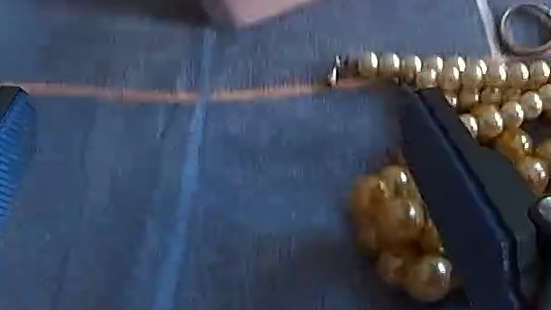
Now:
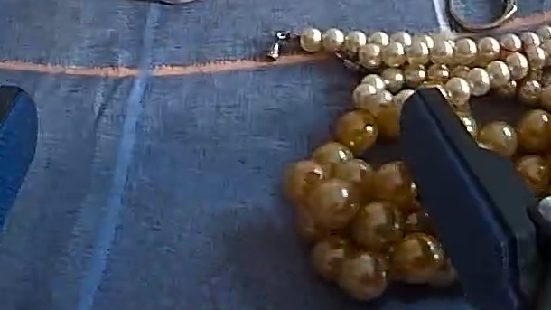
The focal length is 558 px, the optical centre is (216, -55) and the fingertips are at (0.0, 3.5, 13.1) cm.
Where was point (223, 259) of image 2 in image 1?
[288, 280]
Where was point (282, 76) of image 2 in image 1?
[341, 101]
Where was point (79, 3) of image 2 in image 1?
[134, 27]
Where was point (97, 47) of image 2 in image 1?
[154, 71]
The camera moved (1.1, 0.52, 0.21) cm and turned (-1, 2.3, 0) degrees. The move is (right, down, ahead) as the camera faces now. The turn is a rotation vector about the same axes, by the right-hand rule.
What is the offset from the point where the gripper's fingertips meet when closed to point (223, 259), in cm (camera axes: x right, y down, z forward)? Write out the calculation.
In image 1: (288, 280)
Lens distortion: too large to triangulate
Depth by eye ≈ 11.2 cm
Right of the camera ≈ 0.2 cm
Down from the camera ≈ 7.1 cm
Offset = (right, down, depth) − fingertips = (0.2, 7.1, 11.2) − (0.0, 3.5, 13.1) = (0.2, 3.6, -1.9) cm
Is that point where the fingertips would close? no
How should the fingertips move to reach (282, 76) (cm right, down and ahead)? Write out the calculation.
In image 1: (341, 101)
Lens distortion: too large to triangulate
Depth by eye ≈ 15.3 cm
Right of the camera = (x − centre x) × depth / focal length = (282 − 216) × 15.3 / 558 = 1.8 cm
Down from the camera = (y − centre y) × depth / focal length = (76 − (-55)) × 15.3 / 558 = 3.6 cm
Offset = (right, down, depth) − fingertips = (1.8, 3.6, 15.3) − (0.0, 3.5, 13.1) = (1.8, 0.1, 2.2) cm
Is that point where the fingertips would close? no
